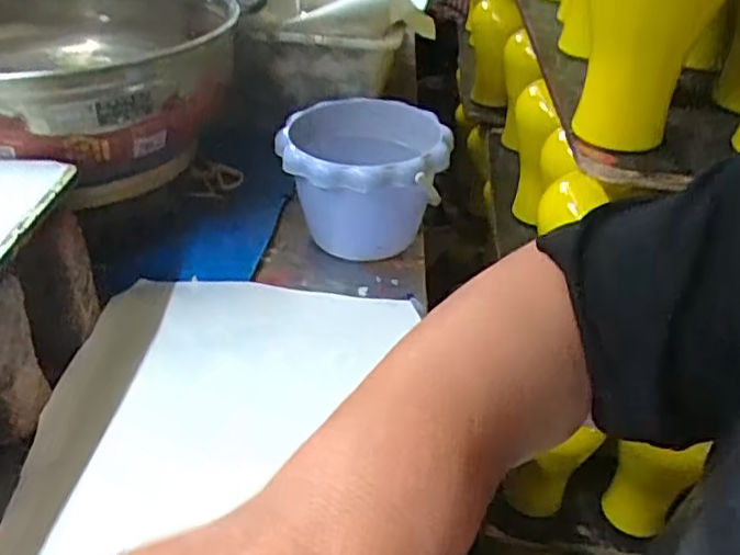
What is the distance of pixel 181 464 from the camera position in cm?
51.8

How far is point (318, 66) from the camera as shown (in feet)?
2.66

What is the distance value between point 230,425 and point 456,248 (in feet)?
2.80

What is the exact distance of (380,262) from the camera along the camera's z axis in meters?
0.66

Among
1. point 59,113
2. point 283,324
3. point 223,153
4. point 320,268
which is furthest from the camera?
point 223,153

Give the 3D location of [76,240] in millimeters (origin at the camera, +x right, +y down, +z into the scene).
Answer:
(-220, -28, 509)

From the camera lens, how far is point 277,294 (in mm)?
595

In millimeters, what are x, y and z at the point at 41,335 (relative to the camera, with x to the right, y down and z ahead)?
(-241, 42, 498)

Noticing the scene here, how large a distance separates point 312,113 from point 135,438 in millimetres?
363

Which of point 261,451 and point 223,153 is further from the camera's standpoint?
point 223,153

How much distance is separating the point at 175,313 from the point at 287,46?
14.99 inches

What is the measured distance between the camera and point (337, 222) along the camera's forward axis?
25.17 inches

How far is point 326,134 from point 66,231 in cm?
31.2

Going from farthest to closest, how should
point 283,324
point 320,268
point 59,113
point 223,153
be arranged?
point 223,153
point 320,268
point 283,324
point 59,113

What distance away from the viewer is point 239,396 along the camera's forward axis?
21.27 inches

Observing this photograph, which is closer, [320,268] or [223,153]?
[320,268]

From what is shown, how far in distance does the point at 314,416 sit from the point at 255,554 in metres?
0.36

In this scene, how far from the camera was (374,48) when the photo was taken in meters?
0.80

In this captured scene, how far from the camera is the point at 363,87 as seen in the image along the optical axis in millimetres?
892

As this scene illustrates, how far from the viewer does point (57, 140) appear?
1.664 ft

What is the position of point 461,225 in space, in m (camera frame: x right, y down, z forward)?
(0.171, -0.097, 1.268)

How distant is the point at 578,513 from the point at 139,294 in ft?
1.76

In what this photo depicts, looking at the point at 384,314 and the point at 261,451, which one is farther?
the point at 384,314
